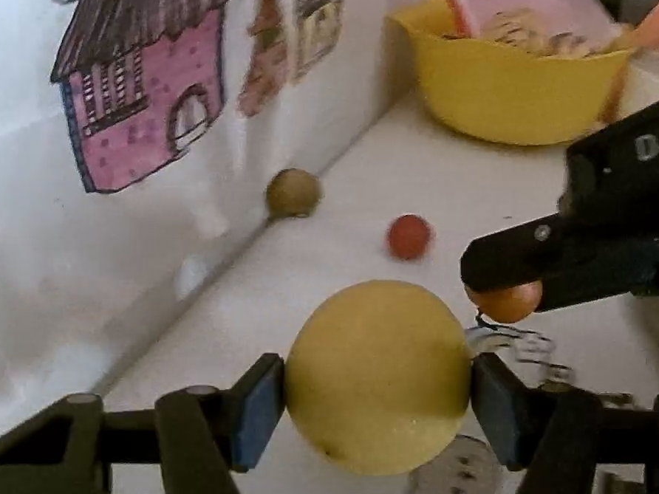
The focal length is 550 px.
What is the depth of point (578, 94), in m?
0.402
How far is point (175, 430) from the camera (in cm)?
8.5
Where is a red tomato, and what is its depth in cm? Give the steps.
Position in the image: (408, 238)
Edge pixels: (409, 215), (409, 260)
Span in pixels = 260 - 215 = 45 px
Actual span: about 2.4 cm
Distance = focal length * actual span / span in pixels = 550 * 2.4 / 45 = 29.3 cm
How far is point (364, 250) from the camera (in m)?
0.299
